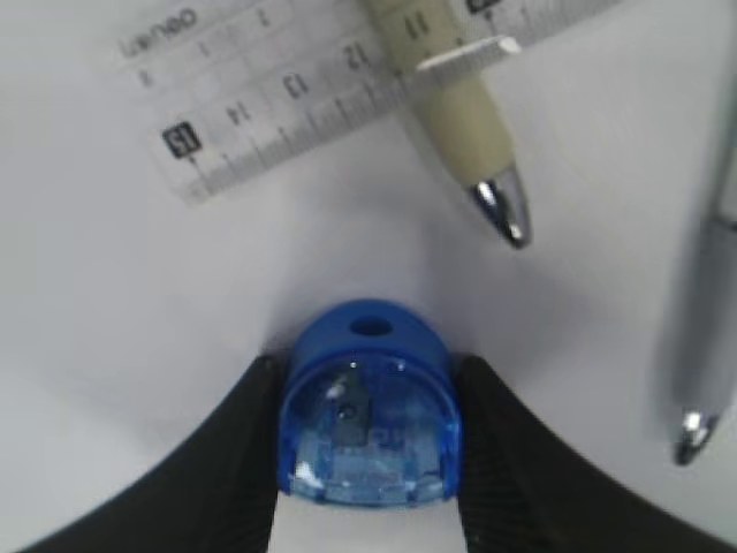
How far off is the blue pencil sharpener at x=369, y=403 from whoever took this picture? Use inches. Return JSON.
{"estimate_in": 4.0}
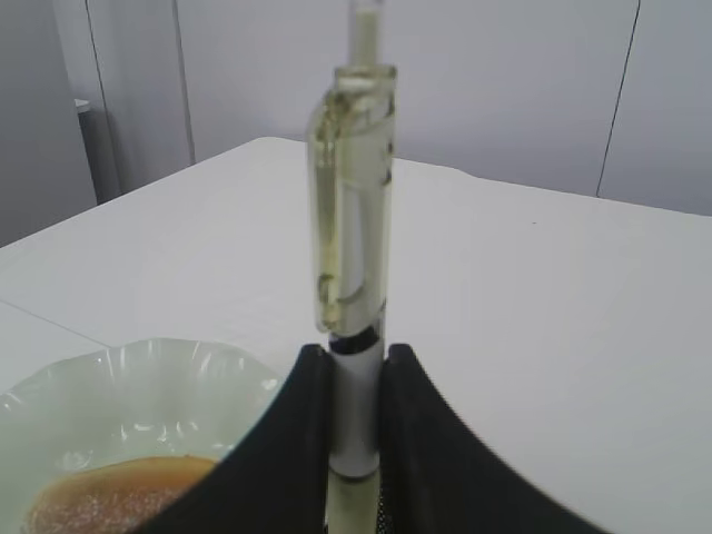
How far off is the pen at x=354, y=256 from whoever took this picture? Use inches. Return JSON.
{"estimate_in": 3.8}
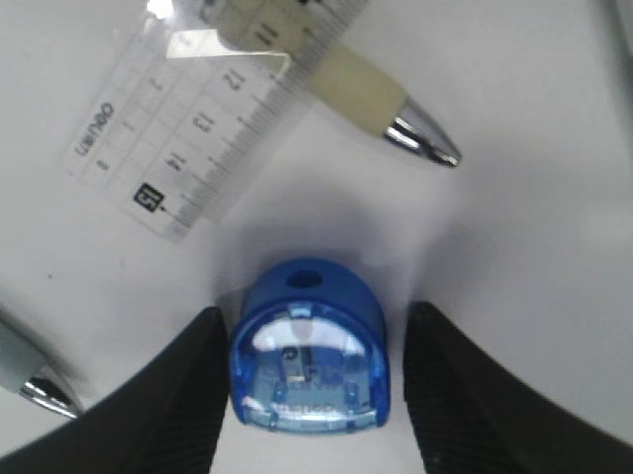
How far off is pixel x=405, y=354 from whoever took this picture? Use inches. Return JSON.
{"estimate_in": 4.7}
